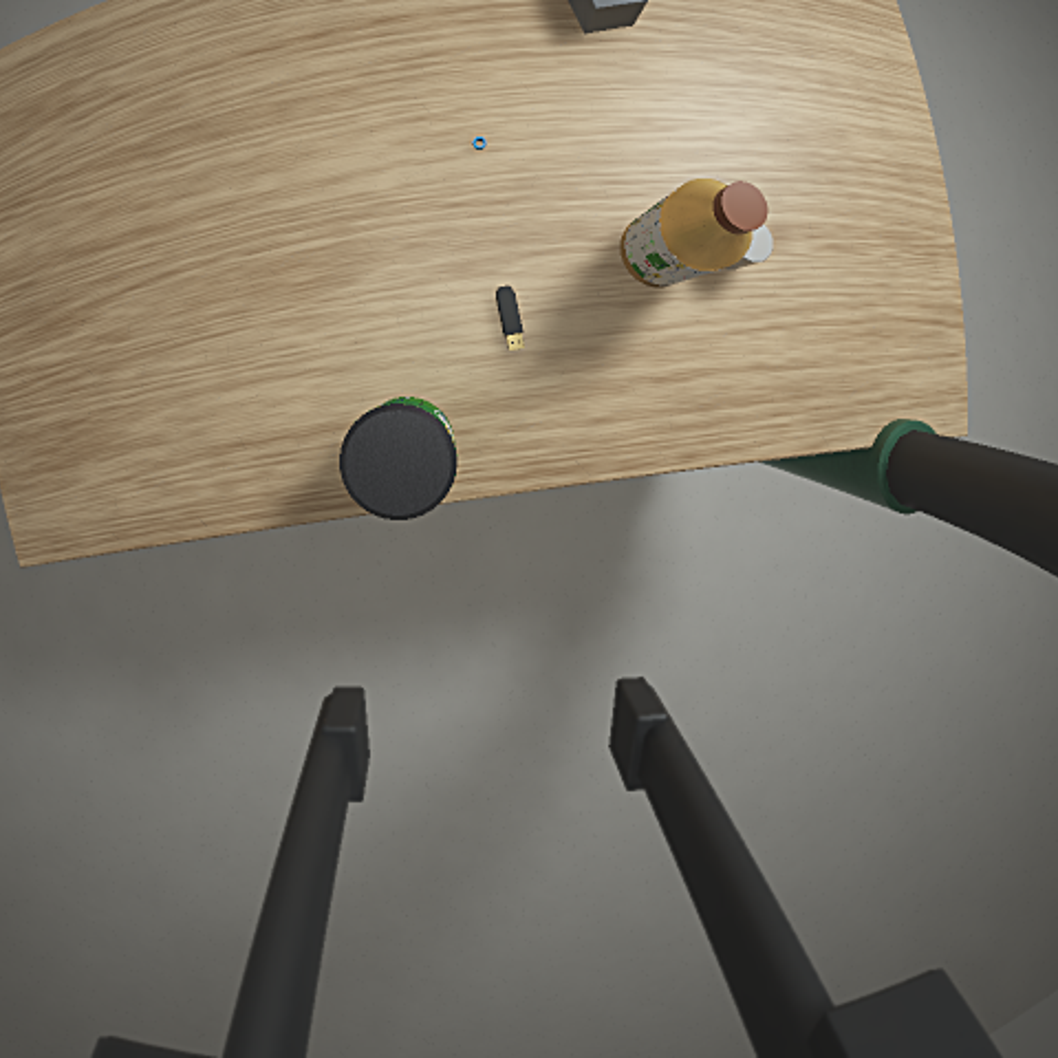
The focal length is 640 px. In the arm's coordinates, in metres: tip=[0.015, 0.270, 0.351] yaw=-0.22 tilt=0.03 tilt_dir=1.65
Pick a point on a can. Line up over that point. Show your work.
Can: pixel (400, 459)
Where the gripper would land: (456, 463)
Offset right in the image ≈ -0.037 m
Offset up in the image ≈ 0.019 m
Image right, in the arm's axes = (cos(yaw), sin(yaw)) = (cos(-0.22), sin(-0.22)) = (0.976, -0.218)
Image up, in the arm's axes = (-sin(yaw), cos(yaw)) = (0.218, 0.976)
Move = offset right × image right + offset up × image up = -0.037 × (0.976, -0.218) + 0.019 × (0.218, 0.976) = (-0.032, 0.027) m
New position = tip + move = (0.015, 0.270) + (-0.032, 0.027) = (-0.017, 0.297) m
Distance to move = √((-0.032)² + 0.027²) = 0.042 m
Lined up before moving (within 0.02 m)? 0.042 ≥ 0.02, so no
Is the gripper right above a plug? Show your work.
Plug: pixel (510, 316)
Where the gripper would land: (456, 463)
Offset right in the image ≈ 0.042 m
Offset up in the image ≈ 0.116 m
Image right, in the arm's axes = (cos(yaw), sin(yaw)) = (cos(-0.22), sin(-0.22)) = (0.976, -0.218)
Image up, in the arm's axes = (-sin(yaw), cos(yaw)) = (0.218, 0.976)
Move = offset right × image right + offset up × image up = 0.042 × (0.976, -0.218) + 0.116 × (0.218, 0.976) = (0.066, 0.104) m
New position = tip + move = (0.015, 0.270) + (0.066, 0.104) = (0.081, 0.374) m
Distance to move = √(0.066² + 0.104²) = 0.123 m
Lined up (within 0.02 m)? 0.123 ≥ 0.02, so no
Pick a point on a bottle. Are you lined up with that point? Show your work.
Bottle: pixel (693, 232)
Where the gripper would land: (456, 463)
Offset right in the image ≈ 0.142 m
Offset up in the image ≈ 0.163 m
Image right, in the arm's axes = (cos(yaw), sin(yaw)) = (cos(-0.22), sin(-0.22)) = (0.976, -0.218)
Image up, in the arm's axes = (-sin(yaw), cos(yaw)) = (0.218, 0.976)
Move = offset right × image right + offset up × image up = 0.142 × (0.976, -0.218) + 0.163 × (0.218, 0.976) = (0.174, 0.128) m
New position = tip + move = (0.015, 0.270) + (0.174, 0.128) = (0.189, 0.398) m
Distance to move = √(0.174² + 0.128²) = 0.216 m
Lined up (within 0.02 m)? 0.216 ≥ 0.02, so no
